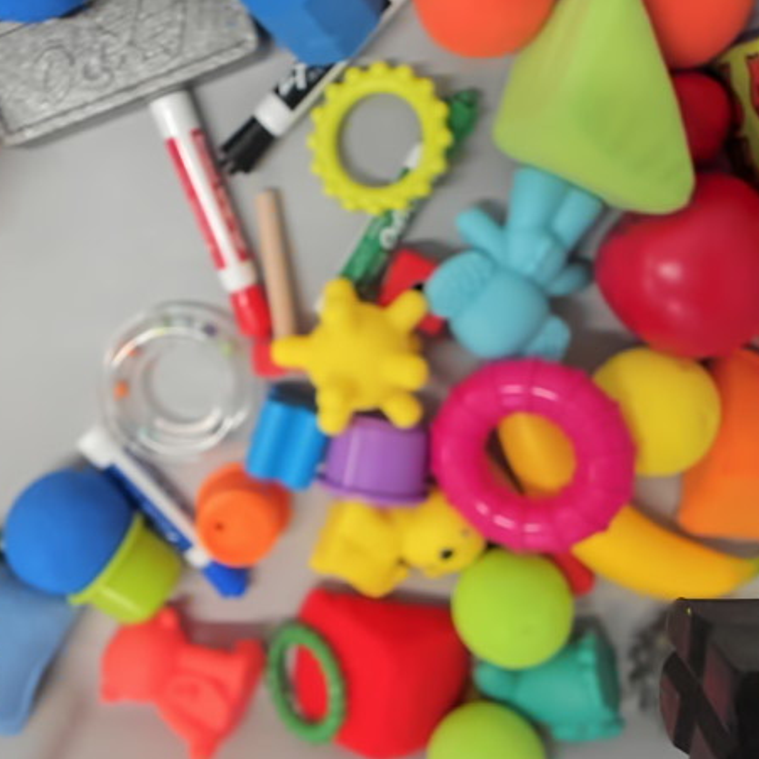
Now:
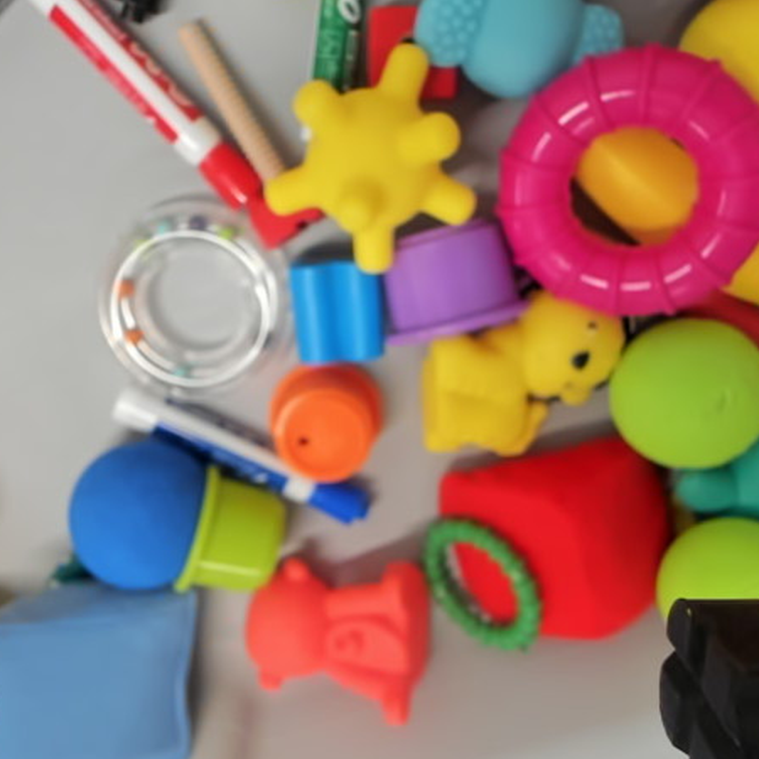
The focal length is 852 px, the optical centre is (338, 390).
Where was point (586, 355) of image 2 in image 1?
[451, 551]
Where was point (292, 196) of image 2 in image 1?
[291, 356]
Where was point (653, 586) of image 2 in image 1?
[429, 736]
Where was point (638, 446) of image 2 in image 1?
[460, 630]
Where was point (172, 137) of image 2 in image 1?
[220, 266]
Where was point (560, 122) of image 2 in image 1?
[499, 390]
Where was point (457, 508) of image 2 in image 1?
[313, 619]
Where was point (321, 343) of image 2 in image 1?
[264, 462]
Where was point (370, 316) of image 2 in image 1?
[309, 457]
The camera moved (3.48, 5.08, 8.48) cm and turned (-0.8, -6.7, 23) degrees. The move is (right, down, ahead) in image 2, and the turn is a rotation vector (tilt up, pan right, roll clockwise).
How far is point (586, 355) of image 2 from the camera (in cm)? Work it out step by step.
Match in image 1: (451, 551)
Lens distortion: small
With the camera's turn undone = (451, 551) rotated by (0.8, 6.7, -23) degrees = (605, 465)
Disparity in y = 465 - 355 = 110 px
Pixels from centre = 465 - 390 = 75 px
Depth = (focal length · move down - pixels from centre · move ahead) / disparity = (852 · 5.08 - 75 · 8.48) / 110 = (4328.16 - 636) / 110 = 3692.16 / 110 = 33.6 cm
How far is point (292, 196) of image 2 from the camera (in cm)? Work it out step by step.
Match in image 1: (291, 356)
Lens distortion: small
With the camera's turn undone = (291, 356) rotated by (0.8, 6.7, -23) degrees = (376, 346)
Disparity in y = 346 - 196 = 150 px
Pixels from centre = 346 - 390 = -44 px
Depth = (focal length · move down - pixels from centre · move ahead) / disparity = (852 · 5.08 - (-44) · 8.48) / 150 = (4328.16 - (-373.12)) / 150 = 4701.28 / 150 = 31.3 cm
